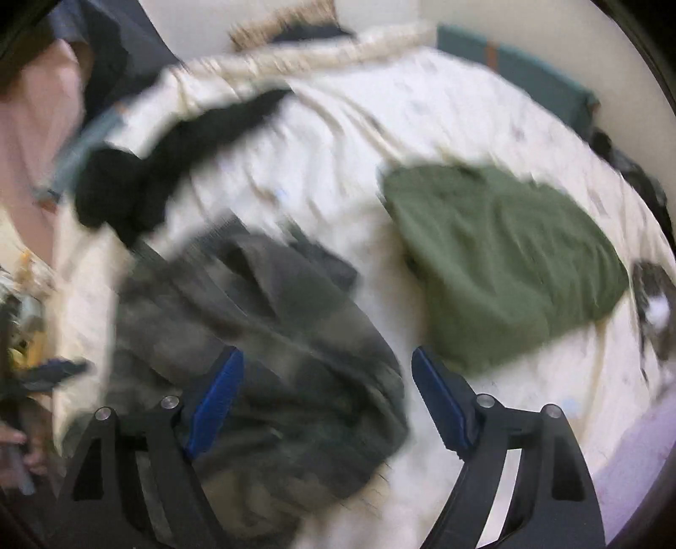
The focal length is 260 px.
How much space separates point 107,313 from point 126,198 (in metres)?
0.201

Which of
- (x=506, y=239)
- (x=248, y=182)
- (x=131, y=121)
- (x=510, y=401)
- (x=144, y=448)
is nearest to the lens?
(x=144, y=448)

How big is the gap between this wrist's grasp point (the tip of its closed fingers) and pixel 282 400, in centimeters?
9.0

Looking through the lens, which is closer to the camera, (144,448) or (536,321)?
(144,448)

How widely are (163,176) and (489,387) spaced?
1.850ft

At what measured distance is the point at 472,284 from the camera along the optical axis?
19.8 cm

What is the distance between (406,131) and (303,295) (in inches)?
15.75

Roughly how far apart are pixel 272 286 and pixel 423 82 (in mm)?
785

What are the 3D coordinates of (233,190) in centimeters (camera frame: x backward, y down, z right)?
(-42.0, -16.1, -16.6)

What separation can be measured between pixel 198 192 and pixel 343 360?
41.5cm

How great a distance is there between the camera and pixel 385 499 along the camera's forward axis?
151mm

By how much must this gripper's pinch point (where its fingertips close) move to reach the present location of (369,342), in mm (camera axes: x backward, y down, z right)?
(-77, 13, 33)

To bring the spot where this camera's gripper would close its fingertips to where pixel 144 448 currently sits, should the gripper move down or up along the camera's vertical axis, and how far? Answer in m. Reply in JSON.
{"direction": "down", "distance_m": 0.019}

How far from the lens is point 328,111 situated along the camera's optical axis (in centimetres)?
48.1

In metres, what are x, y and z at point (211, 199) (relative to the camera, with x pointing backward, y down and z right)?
(-0.415, -0.145, -0.207)

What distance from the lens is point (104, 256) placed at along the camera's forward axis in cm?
37.5

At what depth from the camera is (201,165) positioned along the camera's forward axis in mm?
442

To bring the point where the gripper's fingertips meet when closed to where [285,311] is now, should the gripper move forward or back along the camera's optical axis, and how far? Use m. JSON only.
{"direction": "forward", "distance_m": 0.095}

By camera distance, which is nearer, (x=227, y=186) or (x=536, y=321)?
(x=536, y=321)

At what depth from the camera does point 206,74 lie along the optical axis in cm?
74.8

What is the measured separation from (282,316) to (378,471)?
160 millimetres

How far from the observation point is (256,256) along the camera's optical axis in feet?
0.781

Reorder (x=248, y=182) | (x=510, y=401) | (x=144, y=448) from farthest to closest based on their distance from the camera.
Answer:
(x=248, y=182) > (x=510, y=401) > (x=144, y=448)

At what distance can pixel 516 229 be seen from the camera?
221mm

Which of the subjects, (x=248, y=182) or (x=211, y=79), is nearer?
(x=248, y=182)

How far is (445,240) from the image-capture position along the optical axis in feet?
0.765

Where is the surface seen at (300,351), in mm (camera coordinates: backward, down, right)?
(-202, 57, -21)
